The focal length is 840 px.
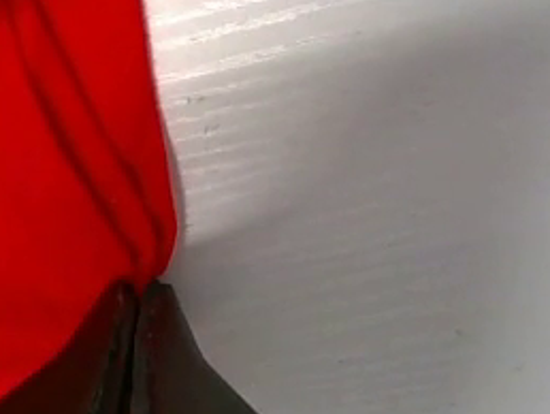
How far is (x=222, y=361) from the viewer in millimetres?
154

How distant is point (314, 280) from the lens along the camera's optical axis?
0.473ft

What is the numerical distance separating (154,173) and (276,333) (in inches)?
1.48

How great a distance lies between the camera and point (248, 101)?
130mm

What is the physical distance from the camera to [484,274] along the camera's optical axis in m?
0.14

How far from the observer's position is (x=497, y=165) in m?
0.13

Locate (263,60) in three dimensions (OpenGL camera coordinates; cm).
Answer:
(-0.2, 2.2, -12.7)

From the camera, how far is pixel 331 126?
0.13 meters

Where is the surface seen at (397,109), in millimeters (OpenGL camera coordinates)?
(18, 15, -129)

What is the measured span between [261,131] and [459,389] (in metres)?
0.06

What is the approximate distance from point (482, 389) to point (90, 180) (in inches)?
3.04

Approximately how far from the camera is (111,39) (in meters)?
0.12

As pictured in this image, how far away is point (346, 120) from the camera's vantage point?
13.0cm

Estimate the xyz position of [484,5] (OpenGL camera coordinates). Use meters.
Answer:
(0.029, 0.028, -0.120)

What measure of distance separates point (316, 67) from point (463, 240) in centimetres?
3.7

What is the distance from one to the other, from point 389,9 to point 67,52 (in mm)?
48

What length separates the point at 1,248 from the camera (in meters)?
0.14

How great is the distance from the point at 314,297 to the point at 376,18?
0.05 metres
